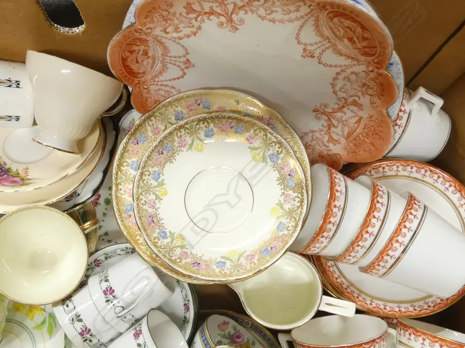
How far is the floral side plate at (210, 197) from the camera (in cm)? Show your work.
Edge pixels: (133, 197), (307, 197)
Physical size ≈ 14.7 cm
Apparent size = 307 - 133 = 174 px
Focal length ≈ 520 px
Distance = focal length × physical size / apparent size = 520 × 14.7 / 174 = 43.9 cm
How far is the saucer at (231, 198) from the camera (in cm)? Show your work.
Edge pixels: (132, 198), (307, 198)
Physical size ≈ 14.7 cm
Apparent size = 307 - 132 = 175 px
Distance = focal length × physical size / apparent size = 520 × 14.7 / 175 = 43.7 cm
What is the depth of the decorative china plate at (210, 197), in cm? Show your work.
Edge pixels: (132, 197), (307, 197)
Physical size ≈ 14.6 cm
Apparent size = 307 - 132 = 175 px
Distance = focal length × physical size / apparent size = 520 × 14.6 / 175 = 43.4 cm
